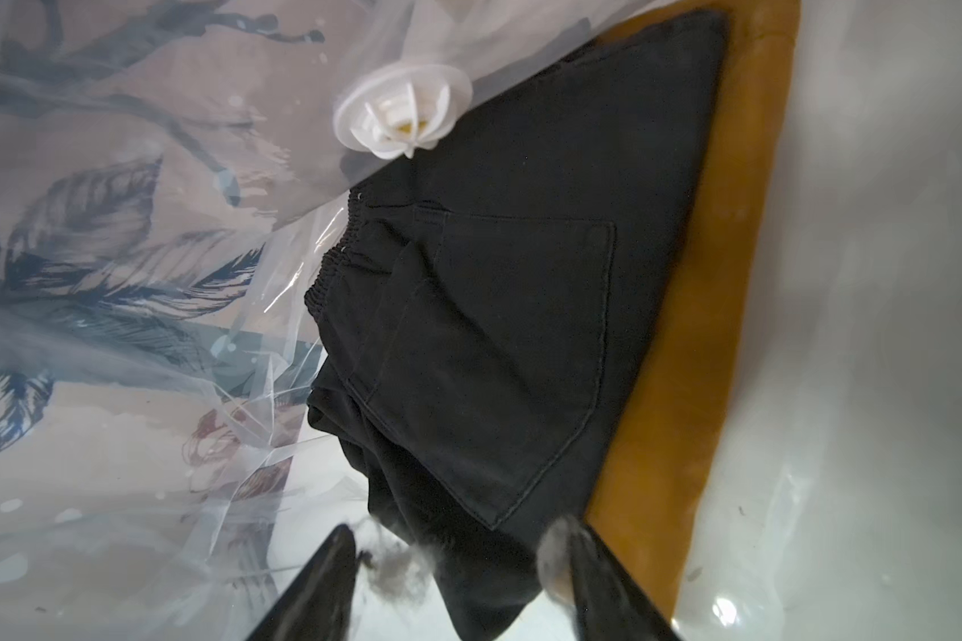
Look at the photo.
[request] gripper pushed 0.06 metres where it points... still short of the mustard-brown trousers at pixel 707,340?
Options: Yes | No
[reply] Yes
[request] In image terms, is the mustard-brown trousers at pixel 707,340 left of the end effector?
Options: No | Yes
[reply] No
[request] Is the black trousers at pixel 499,340 inside 0.06 metres of the manipulator's finger tips?
Options: No | Yes
[reply] No
[request] How much up or down, in tool terms, separates the jaws' aim from the mustard-brown trousers at pixel 707,340? Use meters.
[reply] up by 0.013 metres
